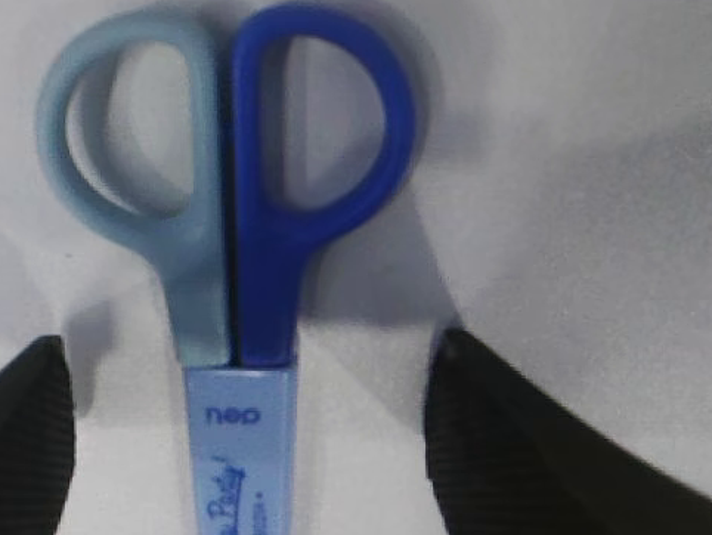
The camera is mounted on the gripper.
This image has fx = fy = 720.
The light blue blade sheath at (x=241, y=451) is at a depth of twelve centimetres.
